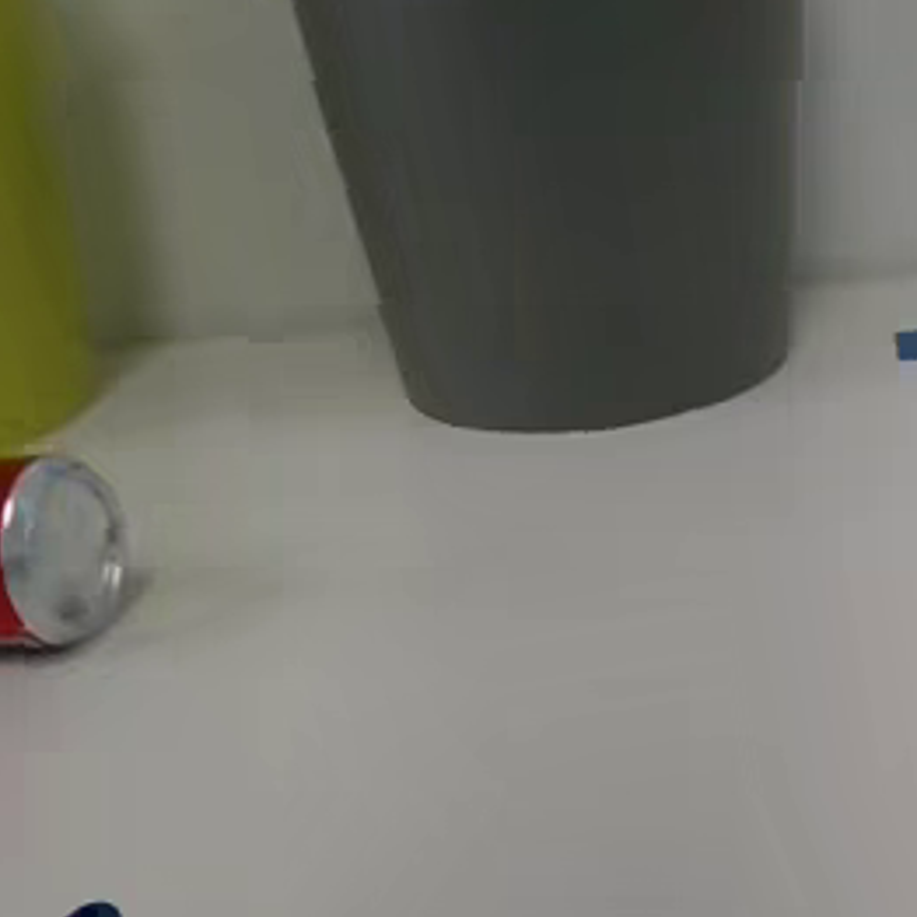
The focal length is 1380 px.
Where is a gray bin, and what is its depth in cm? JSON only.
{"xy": [551, 26], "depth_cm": 42.6}
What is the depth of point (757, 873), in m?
0.263
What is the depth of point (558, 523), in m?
0.423
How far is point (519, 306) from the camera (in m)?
0.472
